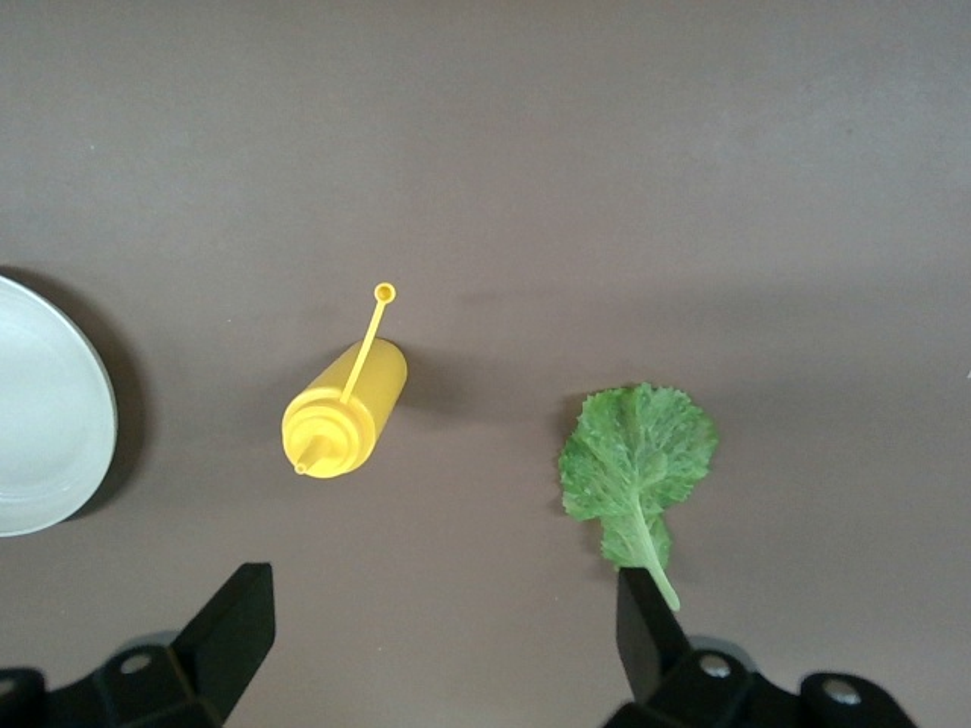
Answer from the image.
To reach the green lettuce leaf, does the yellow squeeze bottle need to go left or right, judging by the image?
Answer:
right
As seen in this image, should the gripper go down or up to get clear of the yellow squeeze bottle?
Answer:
down
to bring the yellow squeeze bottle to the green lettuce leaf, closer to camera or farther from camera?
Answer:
farther
